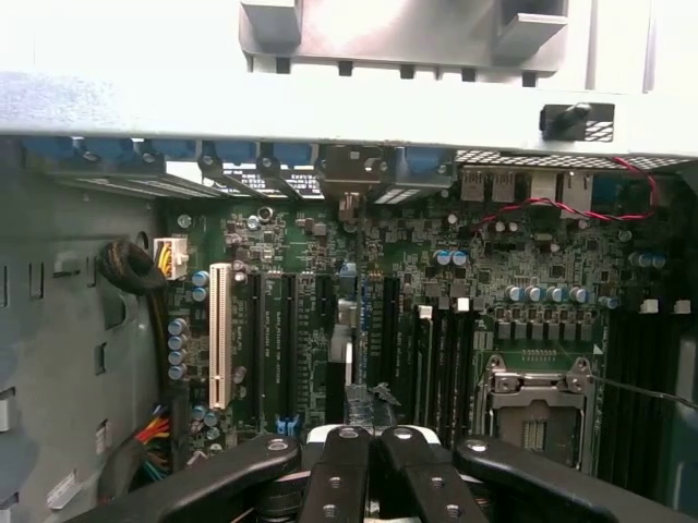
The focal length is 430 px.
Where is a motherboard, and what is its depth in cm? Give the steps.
Pixel: (456, 307)
Edges: (169, 315), (611, 323)
Apparent span = √((611 − 169)² + (323 − 315)²) = 442 px
Real span ≈ 27.5 cm
Depth = focal length × real span / apparent span = 430 × 27.5 / 442 = 26.8 cm
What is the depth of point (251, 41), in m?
0.267
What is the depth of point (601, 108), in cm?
11.1
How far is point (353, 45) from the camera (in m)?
0.269
